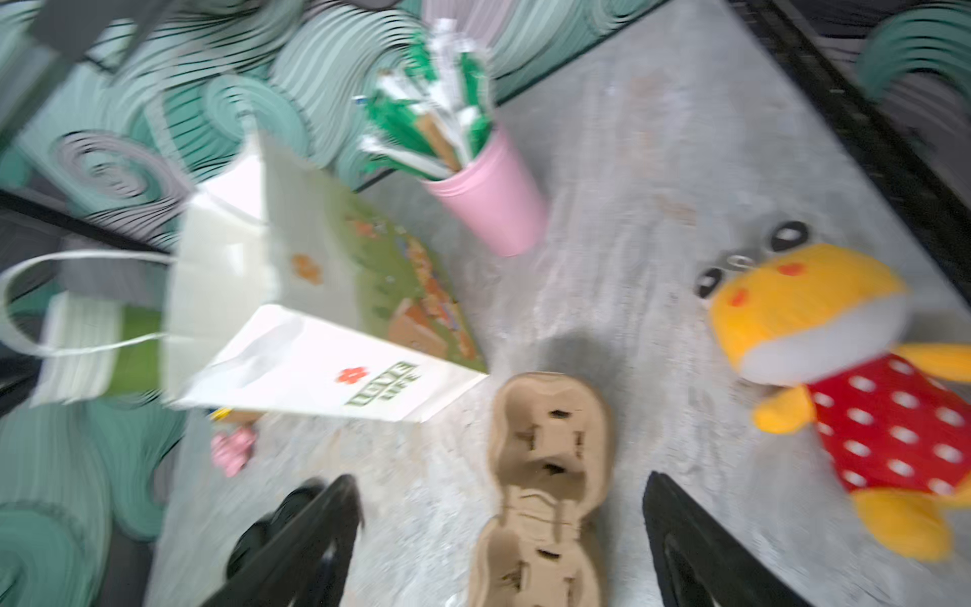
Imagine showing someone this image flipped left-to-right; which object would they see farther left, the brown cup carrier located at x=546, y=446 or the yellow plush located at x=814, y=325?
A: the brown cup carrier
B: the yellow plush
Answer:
B
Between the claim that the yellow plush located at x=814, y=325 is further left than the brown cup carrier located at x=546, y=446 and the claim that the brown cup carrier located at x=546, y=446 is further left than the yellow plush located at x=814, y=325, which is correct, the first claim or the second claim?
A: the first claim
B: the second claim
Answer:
B
